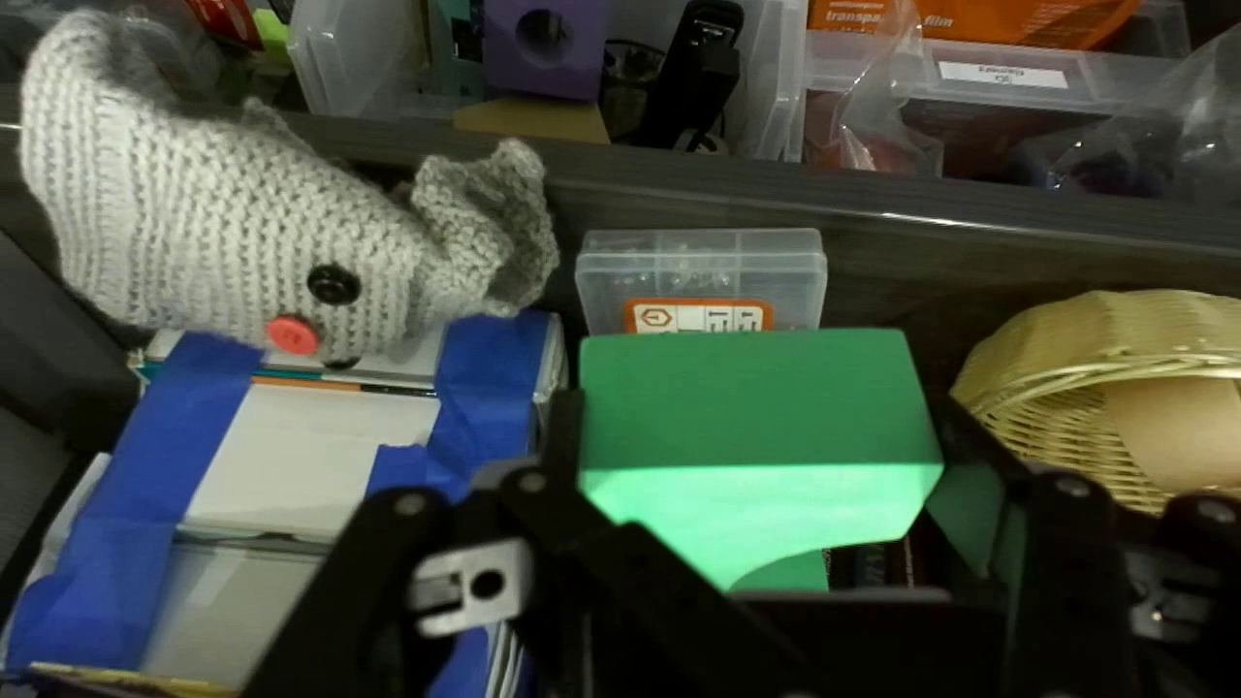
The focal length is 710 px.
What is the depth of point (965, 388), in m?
0.285
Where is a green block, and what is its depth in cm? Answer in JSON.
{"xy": [760, 447], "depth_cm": 14.1}
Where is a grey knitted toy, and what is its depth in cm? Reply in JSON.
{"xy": [230, 240], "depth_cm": 23.9}
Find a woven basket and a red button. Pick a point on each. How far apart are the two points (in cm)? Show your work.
Woven basket: at (1100, 337), depth ~ 25.1 cm
Red button: at (295, 337), depth ~ 26.5 cm
Difference across the image ~ 29.1 cm
Depth difference = 26.5 - 25.1 = 1.4 cm
Straight-line distance = sqrt(difference across the image**2 + depth difference**2) = sqrt(29.1**2 + 1.4**2) = 29.1 cm
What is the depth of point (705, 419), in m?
0.145
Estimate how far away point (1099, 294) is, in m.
0.283
